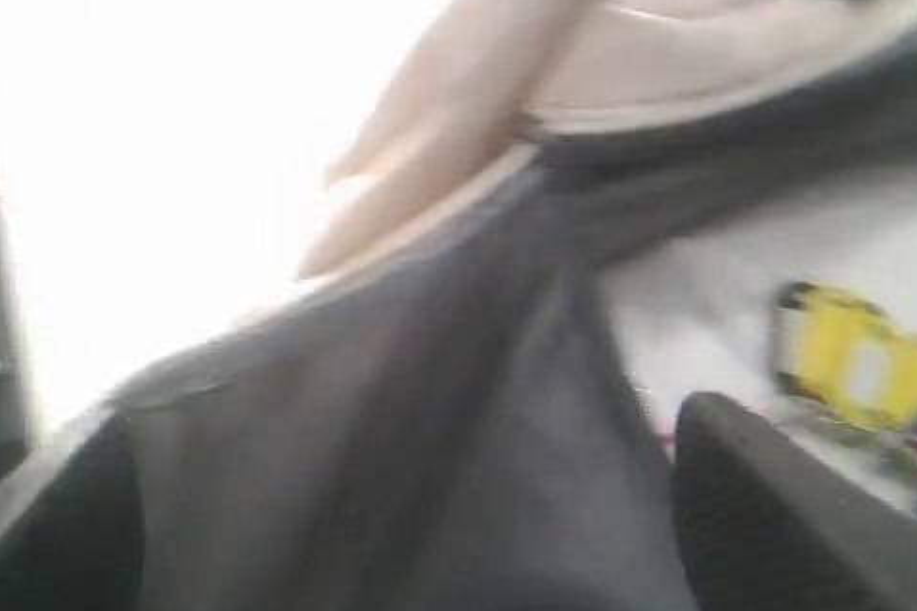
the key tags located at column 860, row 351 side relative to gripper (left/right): Right.
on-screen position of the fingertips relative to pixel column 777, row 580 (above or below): Above.
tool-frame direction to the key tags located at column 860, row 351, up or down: Down.
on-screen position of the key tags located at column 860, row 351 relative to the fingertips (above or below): Above.
